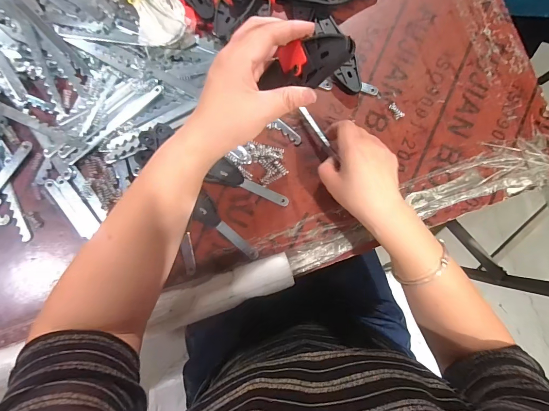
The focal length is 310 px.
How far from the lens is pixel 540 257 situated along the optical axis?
968 mm

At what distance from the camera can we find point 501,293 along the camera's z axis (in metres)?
1.022

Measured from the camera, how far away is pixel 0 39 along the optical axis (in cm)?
41.7

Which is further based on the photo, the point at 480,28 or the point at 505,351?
the point at 480,28

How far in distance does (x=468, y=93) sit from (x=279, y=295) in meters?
0.422

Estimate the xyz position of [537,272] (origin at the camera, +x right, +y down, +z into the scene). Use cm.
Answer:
(92.1, 23.6, 100.2)

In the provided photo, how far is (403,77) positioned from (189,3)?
11.56 inches

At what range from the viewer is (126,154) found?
39.7 cm

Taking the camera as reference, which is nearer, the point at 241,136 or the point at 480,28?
the point at 241,136

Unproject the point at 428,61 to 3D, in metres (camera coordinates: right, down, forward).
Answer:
(0.211, -0.196, 0.403)

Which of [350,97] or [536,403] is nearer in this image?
[536,403]

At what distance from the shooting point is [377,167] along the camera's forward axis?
329 mm

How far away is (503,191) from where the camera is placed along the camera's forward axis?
38.6 cm

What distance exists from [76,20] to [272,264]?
0.395 meters

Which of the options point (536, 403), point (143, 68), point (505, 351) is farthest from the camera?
point (143, 68)

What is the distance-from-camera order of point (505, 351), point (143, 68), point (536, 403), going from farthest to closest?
1. point (143, 68)
2. point (505, 351)
3. point (536, 403)

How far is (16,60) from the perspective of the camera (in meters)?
0.418

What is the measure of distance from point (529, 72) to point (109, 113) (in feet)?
1.837

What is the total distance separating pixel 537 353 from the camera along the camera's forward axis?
995 millimetres

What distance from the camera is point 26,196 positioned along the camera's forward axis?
40.5 cm

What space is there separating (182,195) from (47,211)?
0.228 m

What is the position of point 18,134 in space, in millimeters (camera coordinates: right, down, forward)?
(-312, -88, 413)

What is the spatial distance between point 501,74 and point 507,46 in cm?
4.3
